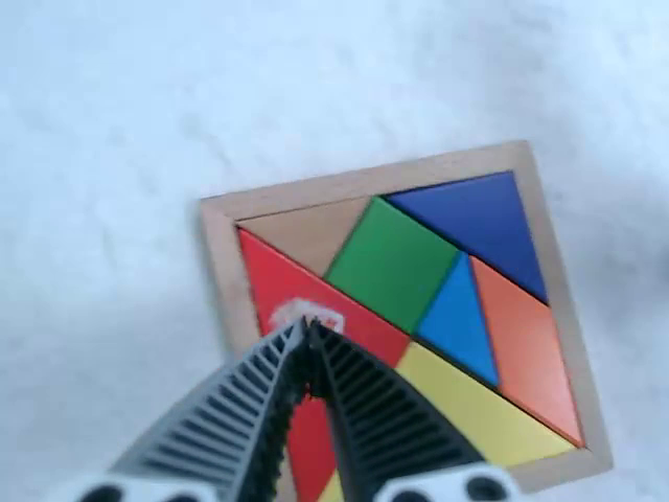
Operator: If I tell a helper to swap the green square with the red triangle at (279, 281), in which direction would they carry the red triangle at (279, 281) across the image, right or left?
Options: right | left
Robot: right
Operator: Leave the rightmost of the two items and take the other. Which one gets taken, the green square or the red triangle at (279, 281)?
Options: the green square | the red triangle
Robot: the red triangle
